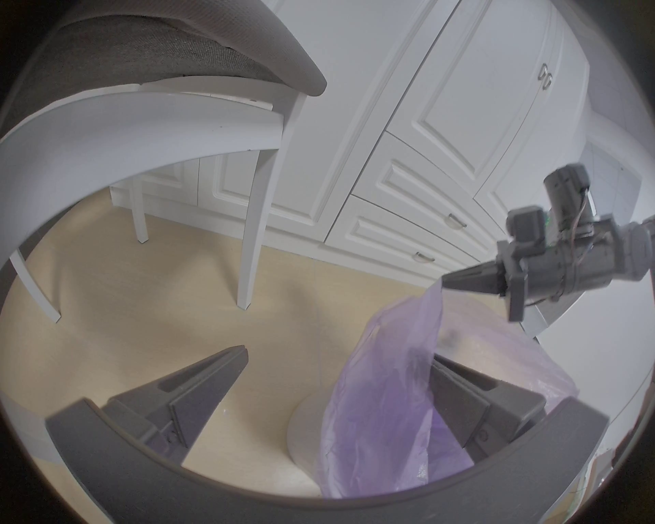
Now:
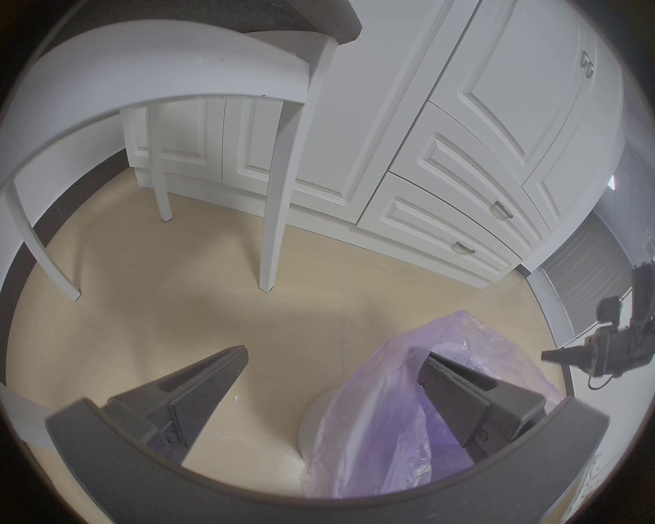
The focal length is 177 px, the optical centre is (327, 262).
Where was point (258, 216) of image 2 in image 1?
[232, 237]
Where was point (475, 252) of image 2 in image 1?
[434, 259]
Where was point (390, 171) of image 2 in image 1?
[352, 194]
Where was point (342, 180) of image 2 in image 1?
[310, 203]
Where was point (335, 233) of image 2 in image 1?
[305, 251]
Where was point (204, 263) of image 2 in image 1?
[182, 284]
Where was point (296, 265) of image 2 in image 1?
[270, 282]
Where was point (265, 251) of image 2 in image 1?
[243, 271]
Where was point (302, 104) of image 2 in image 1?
[277, 150]
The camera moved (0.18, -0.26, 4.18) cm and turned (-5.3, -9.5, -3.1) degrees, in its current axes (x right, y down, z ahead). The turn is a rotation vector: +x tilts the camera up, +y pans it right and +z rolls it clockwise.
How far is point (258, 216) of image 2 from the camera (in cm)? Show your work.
Match in image 1: (232, 237)
Lens distortion: too large to triangulate
Estimated depth ≈ 52.1 cm
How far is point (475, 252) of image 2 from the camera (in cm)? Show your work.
Match in image 1: (434, 259)
Lens distortion: too large to triangulate
Estimated depth ≈ 53.0 cm
